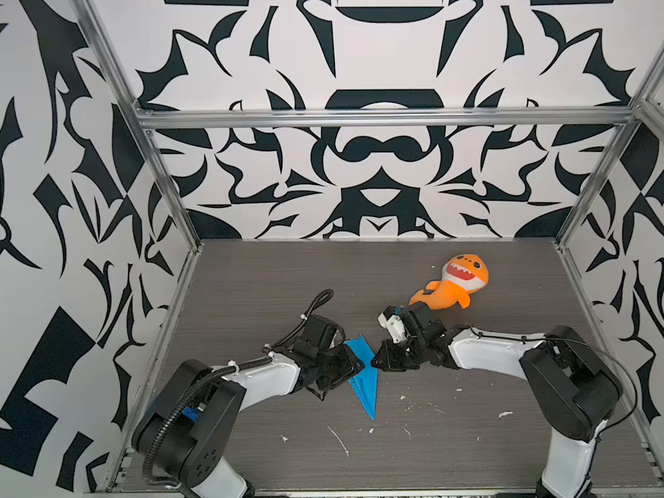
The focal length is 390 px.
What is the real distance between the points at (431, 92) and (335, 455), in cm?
85.3
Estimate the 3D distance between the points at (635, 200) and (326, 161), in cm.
79.7
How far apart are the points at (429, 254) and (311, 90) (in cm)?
61.4
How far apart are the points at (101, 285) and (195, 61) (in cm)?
53.7
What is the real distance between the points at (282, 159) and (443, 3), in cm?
52.9
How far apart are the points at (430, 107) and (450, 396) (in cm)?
69.7
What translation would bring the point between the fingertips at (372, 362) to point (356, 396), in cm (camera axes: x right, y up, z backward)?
-3.9, -7.4, 2.6
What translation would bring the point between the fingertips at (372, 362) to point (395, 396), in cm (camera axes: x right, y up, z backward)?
5.4, -7.5, 2.2
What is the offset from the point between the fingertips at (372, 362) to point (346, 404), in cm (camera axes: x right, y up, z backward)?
-6.2, -9.0, 2.9
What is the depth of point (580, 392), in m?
0.51
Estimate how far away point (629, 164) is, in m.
1.03
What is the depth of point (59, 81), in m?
0.73
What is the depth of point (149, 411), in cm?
47.6
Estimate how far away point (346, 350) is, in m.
0.84
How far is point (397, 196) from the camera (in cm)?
116.6
